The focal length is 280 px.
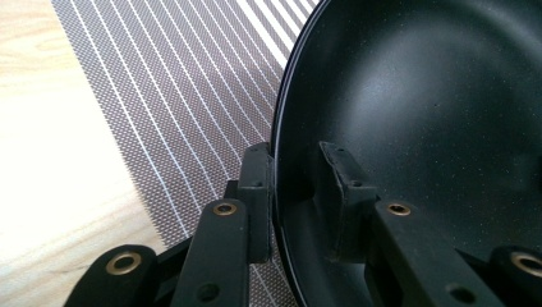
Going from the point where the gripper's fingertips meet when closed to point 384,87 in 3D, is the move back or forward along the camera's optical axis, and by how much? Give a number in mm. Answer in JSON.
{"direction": "forward", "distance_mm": 34}

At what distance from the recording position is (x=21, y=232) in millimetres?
125

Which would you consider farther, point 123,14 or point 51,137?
point 123,14

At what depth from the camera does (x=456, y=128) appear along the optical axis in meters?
0.160

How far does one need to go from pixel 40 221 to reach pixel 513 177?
25.2 cm

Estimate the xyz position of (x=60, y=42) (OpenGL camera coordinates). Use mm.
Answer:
(-134, 70, -175)

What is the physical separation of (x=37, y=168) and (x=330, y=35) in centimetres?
15.6

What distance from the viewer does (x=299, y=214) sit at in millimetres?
103

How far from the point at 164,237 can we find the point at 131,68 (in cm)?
11.6

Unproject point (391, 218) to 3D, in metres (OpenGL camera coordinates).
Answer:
(0.029, -0.016, -0.067)

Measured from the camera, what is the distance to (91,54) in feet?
0.590

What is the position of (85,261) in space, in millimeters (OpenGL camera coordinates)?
(-88, -51, -130)

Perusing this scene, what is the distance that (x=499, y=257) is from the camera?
58mm

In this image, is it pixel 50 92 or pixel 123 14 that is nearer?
pixel 50 92

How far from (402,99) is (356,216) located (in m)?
0.101

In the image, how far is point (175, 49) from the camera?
0.211 metres

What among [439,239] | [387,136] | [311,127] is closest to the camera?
[439,239]

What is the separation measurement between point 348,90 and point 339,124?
0.019 m

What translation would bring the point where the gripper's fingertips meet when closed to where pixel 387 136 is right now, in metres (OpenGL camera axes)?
(0.052, 0.017, -0.034)

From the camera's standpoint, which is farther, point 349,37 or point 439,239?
point 349,37

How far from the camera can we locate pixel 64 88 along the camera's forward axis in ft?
0.533

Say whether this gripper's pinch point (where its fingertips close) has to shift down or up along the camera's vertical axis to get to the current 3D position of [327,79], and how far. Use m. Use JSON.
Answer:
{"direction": "up", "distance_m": 0.042}

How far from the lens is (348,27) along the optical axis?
0.126m

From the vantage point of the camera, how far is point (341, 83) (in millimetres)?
136

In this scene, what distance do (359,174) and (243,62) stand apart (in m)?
0.183

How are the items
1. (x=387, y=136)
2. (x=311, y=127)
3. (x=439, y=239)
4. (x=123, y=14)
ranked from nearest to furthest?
(x=439, y=239)
(x=311, y=127)
(x=387, y=136)
(x=123, y=14)

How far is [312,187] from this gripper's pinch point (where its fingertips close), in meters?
0.010
